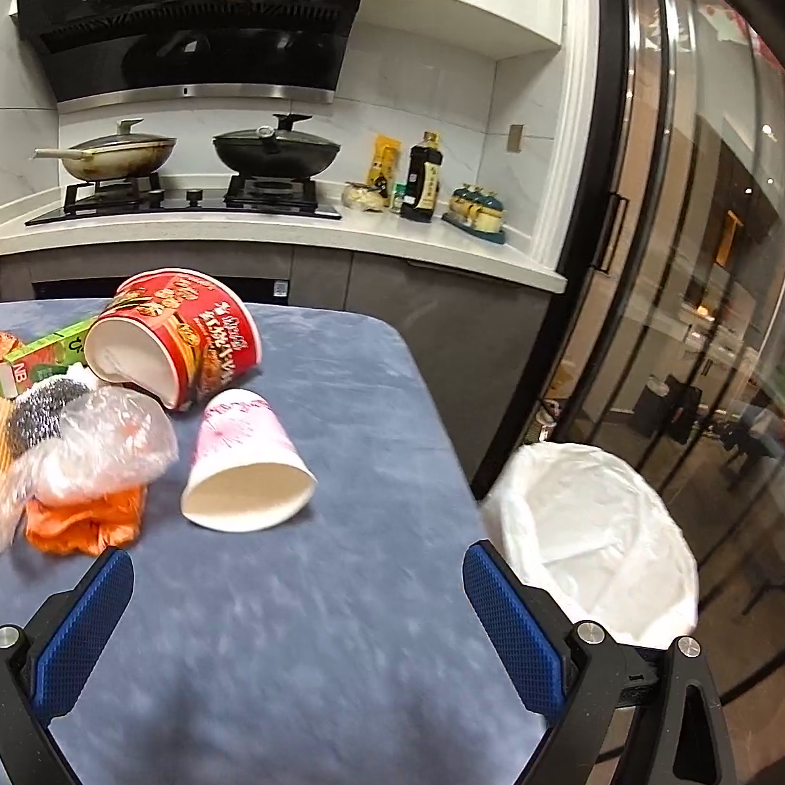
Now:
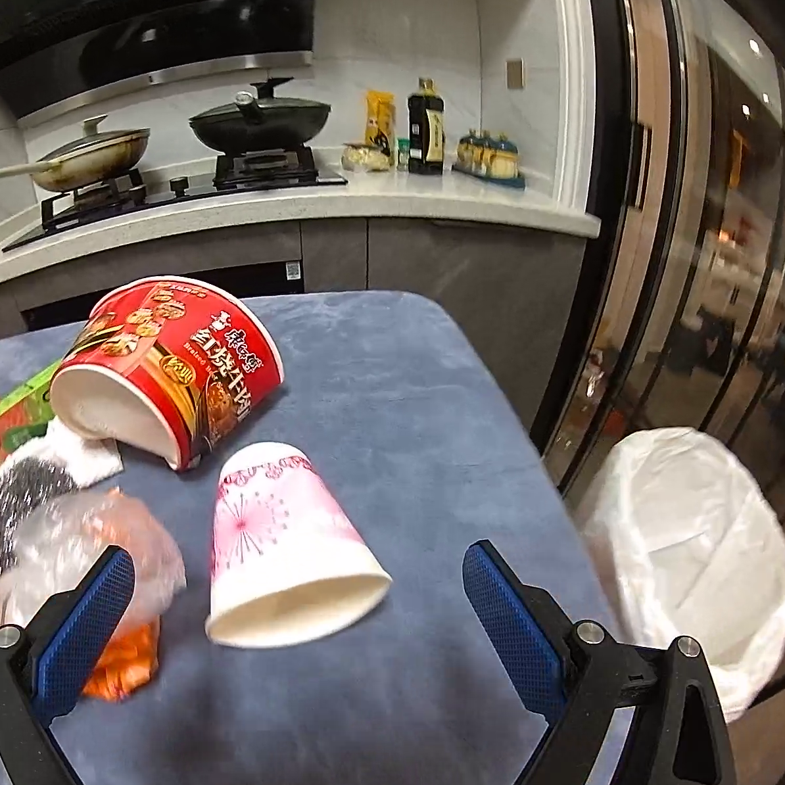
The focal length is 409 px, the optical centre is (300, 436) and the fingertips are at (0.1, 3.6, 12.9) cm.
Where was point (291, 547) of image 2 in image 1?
[251, 446]
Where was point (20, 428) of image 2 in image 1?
[46, 366]
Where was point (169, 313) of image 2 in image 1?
[186, 295]
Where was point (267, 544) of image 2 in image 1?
[235, 443]
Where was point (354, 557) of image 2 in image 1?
[293, 460]
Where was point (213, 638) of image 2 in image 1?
[185, 512]
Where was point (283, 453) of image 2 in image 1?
[254, 398]
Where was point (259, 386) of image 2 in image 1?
[241, 361]
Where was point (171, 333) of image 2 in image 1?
[187, 308]
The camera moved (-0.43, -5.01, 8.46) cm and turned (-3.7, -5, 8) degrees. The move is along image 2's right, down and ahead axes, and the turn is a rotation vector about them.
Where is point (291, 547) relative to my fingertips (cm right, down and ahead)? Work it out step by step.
In image 1: (251, 446)
Lens distortion: small
Corrected for the turn = (251, 446) rotated by (3.7, 5, -8) degrees = (287, 424)
Parallax in y = 424 - 547 = -123 px
Pixels from centre = 424 - 436 = -12 px
Depth = (focal length * move down - pixels from centre * move ahead) / parallax = (409 * (-5.01) - (-12) * 8.46) / (-123) = (-2049.09 - (-101.52)) / (-123) = -1947.57 / (-123) = 15.8 cm
Right of the camera = (x - centre x) * depth / focal length = (291 - 300) * 15.8 / 409 = -0.3 cm
Down from the camera = (y - centre y) * depth / focal length = (547 - 436) * 15.8 / 409 = 4.3 cm
From the fingertips = (right, down, depth) - fingertips = (-0.3, 4.3, 15.8) - (0.1, 3.6, 12.9) = (-0.4, 0.7, 2.9) cm
Between the fingers? no
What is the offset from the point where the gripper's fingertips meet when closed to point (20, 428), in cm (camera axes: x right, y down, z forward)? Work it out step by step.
In image 1: (46, 366)
Lens distortion: large, but it has little effect on this depth
Corrected for the turn = (46, 366) rotated by (3.7, 5, -8) degrees = (82, 375)
Parallax in x = 82 - 20 = 62 px
Pixels from centre = 82 - 300 = -218 px
Depth = (focal length * move right - pixels from centre * move ahead) / parallax = (409 * (-0.43) - (-218) * 8.46) / 62 = (-175.87 - (-1844.28)) / 62 = 1668.41 / 62 = 26.9 cm
Right of the camera ~ -22.2 cm
Down from the camera ~ -0.7 cm
From the fingertips = (right, down, depth) - fingertips = (-22.2, -0.7, 26.9) - (0.1, 3.6, 12.9) = (-22.3, -4.3, 14.0) cm
Between the fingers? no
